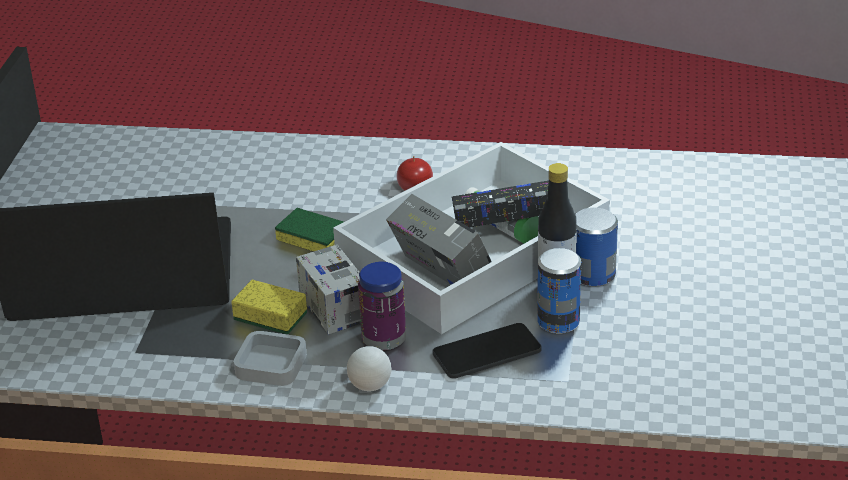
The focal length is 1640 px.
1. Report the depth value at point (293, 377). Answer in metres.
2.47 meters
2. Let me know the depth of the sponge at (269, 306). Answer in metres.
2.57 meters
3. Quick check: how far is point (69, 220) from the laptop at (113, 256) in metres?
0.10 meters
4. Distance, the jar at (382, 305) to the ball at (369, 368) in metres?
0.11 meters
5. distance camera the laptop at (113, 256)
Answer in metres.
2.55 meters
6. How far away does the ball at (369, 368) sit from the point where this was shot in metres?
2.41 meters
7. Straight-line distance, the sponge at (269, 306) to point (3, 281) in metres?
0.42 meters
